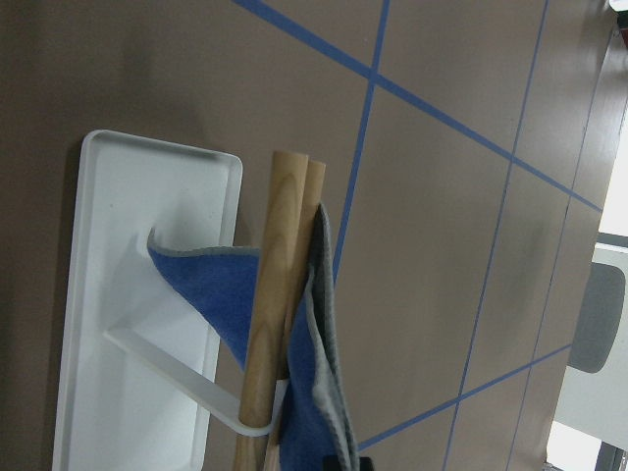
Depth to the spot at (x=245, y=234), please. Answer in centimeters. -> 35.0 centimeters from the camera.
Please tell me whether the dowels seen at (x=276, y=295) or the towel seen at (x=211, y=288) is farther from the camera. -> I'd go with the towel.
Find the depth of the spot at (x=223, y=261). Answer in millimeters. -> I'd estimate 241 millimeters.
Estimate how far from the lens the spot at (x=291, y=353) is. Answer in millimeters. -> It's roughly 192 millimeters from the lens.
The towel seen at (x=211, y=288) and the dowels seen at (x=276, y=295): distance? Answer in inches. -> Looks like 2.9 inches.
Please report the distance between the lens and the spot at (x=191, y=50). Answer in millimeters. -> Its depth is about 288 millimeters.
